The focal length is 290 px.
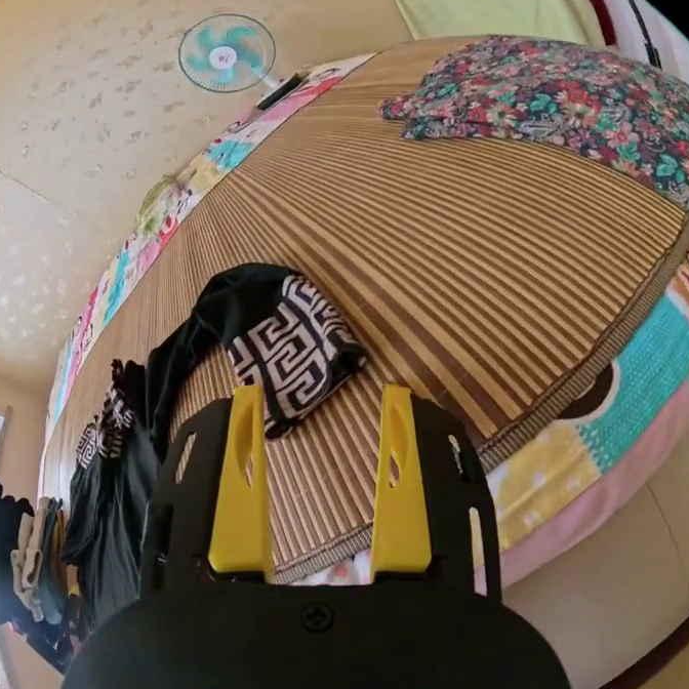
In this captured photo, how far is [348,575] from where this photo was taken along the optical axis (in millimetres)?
147

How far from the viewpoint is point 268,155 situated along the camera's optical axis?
60.0 cm

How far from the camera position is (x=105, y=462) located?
32.1 centimetres

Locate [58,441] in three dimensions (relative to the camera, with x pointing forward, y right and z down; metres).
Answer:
(0.724, -1.115, 0.324)

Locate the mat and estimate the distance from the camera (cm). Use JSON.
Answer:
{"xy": [461, 240], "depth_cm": 22.1}

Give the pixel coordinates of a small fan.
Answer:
(228, 50)

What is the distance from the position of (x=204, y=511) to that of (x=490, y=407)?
0.510ft

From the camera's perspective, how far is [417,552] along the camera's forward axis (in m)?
0.056

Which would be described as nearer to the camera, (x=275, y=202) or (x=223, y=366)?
(x=223, y=366)

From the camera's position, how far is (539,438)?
13.4 cm

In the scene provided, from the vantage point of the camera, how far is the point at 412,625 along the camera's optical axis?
0.035 metres

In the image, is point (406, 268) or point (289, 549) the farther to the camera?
point (406, 268)

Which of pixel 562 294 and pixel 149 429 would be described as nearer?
pixel 562 294

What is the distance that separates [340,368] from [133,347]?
55.9 cm

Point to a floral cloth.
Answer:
[602, 110]

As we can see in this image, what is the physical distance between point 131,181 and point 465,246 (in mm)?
1678

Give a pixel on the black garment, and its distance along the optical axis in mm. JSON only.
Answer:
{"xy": [123, 489], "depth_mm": 288}

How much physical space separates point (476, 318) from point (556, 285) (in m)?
0.062

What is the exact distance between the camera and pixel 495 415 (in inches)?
5.97

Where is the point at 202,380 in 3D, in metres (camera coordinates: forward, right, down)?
(0.314, -0.169, 0.039)

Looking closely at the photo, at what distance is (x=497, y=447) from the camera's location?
0.468 ft
